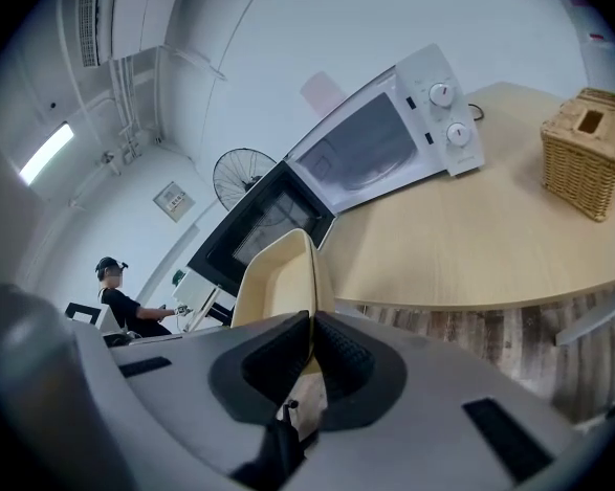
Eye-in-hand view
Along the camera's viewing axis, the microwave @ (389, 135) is 29.1 centimeters out.
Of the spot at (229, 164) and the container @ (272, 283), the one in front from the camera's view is the container @ (272, 283).
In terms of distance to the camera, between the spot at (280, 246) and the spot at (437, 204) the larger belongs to the spot at (437, 204).
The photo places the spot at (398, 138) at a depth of 28.6 centimeters.
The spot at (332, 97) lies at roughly 29.9 centimeters from the camera.
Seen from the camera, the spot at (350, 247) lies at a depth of 40.0 centimeters.
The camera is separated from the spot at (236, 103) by 123.5 centimeters.
